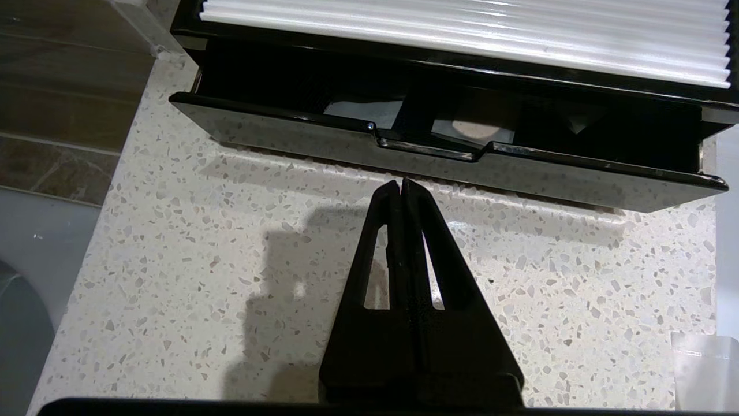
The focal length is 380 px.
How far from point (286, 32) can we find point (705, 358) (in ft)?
0.76

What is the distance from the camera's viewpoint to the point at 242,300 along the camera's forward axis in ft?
0.61

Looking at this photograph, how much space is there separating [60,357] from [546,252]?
24.8cm

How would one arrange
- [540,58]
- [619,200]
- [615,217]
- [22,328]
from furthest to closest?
[22,328], [615,217], [619,200], [540,58]

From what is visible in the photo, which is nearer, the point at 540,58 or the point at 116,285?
the point at 540,58

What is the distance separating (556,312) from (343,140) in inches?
5.09

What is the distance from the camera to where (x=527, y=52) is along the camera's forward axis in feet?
0.44

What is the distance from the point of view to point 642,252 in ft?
0.60

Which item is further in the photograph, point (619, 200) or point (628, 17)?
point (619, 200)

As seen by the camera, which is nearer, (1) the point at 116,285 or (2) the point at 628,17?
(2) the point at 628,17

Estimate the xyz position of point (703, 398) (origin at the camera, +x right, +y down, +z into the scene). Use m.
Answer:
(0.150, 0.084, 0.166)

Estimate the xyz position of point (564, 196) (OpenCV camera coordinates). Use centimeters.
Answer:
(9.1, -0.7, 17.4)

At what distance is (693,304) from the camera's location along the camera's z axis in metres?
0.18

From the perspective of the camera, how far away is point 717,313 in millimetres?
178

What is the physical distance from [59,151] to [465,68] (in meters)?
0.59

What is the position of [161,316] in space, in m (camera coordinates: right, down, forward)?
(-0.105, 0.053, 0.187)

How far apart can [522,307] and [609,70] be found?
10.8 centimetres

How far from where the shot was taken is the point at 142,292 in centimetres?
19.1

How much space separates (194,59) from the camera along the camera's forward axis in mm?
161

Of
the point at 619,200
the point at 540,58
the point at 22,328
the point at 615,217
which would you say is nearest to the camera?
the point at 540,58

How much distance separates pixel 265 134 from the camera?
0.17 m

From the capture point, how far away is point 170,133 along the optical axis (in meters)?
0.21

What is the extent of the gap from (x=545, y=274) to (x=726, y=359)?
0.284ft
